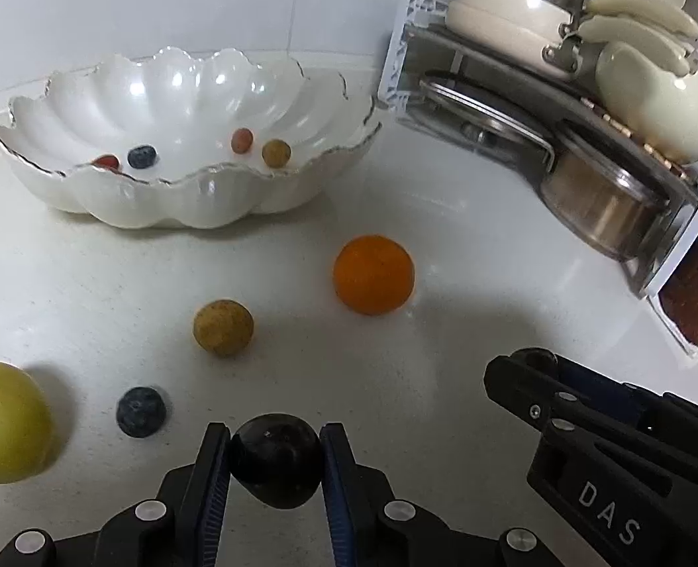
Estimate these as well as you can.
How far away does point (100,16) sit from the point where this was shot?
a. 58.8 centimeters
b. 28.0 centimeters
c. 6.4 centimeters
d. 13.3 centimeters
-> b
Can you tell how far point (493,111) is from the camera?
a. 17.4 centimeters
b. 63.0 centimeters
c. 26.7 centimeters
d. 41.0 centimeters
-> d
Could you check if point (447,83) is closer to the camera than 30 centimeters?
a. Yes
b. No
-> b
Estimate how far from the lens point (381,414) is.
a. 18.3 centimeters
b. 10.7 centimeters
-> a
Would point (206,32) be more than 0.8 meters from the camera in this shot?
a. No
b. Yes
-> a
